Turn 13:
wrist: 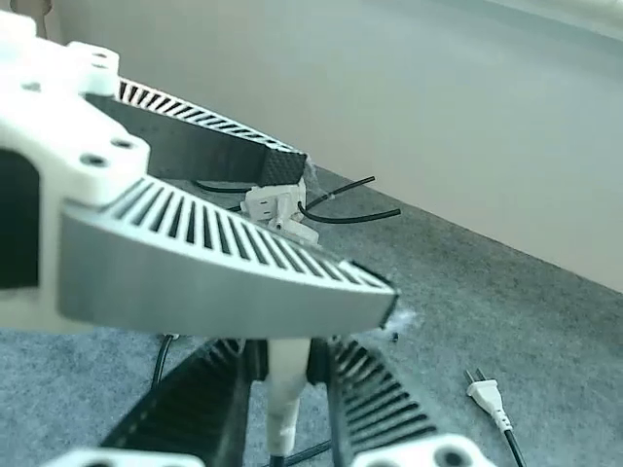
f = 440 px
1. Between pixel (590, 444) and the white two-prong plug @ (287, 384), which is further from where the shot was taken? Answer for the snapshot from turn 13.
Pixel (590, 444).
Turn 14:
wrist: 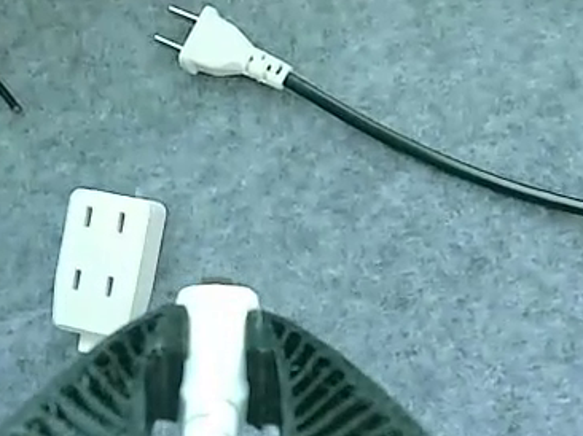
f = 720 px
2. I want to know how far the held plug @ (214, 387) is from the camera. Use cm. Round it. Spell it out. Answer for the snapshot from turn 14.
Twelve centimetres.
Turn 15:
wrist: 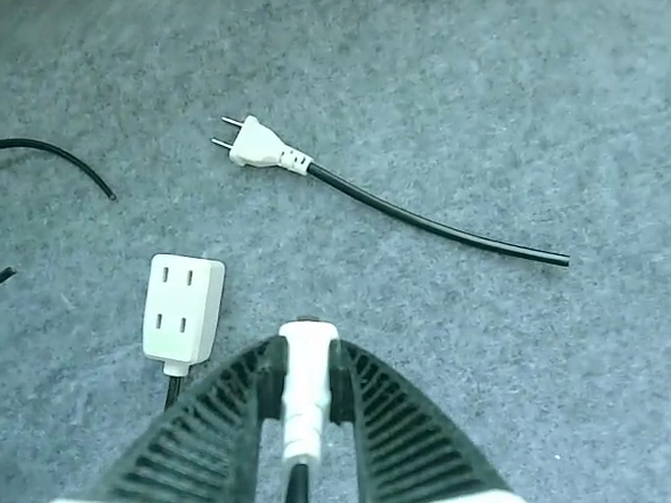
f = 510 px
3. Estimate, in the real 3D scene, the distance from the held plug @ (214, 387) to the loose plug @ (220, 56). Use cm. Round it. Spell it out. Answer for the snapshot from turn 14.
Seventeen centimetres.
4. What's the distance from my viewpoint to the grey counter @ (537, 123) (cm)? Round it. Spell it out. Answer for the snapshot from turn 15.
Twenty-five centimetres.
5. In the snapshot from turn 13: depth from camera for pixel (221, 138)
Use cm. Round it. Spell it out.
Sixteen centimetres.
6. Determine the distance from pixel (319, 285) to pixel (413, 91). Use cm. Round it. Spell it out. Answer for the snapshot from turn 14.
Eight centimetres.
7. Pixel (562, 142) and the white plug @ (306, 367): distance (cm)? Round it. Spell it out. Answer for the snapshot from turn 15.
Nineteen centimetres.
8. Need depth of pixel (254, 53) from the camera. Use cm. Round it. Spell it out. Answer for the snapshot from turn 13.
Fifty-six centimetres.
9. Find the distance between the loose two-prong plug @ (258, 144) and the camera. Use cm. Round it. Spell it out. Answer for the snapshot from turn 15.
Twenty-six centimetres.
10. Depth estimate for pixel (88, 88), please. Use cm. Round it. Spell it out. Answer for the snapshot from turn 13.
Thirteen centimetres.
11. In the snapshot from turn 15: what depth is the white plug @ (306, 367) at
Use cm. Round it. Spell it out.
Twelve centimetres.
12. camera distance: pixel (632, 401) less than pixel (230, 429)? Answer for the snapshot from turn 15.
No.
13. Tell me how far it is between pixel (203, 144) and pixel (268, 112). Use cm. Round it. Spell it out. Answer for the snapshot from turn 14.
Three centimetres.
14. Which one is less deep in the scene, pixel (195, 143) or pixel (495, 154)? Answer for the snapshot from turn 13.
Pixel (195, 143).
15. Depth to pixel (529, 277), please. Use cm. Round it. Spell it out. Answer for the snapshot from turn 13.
Forty-nine centimetres.
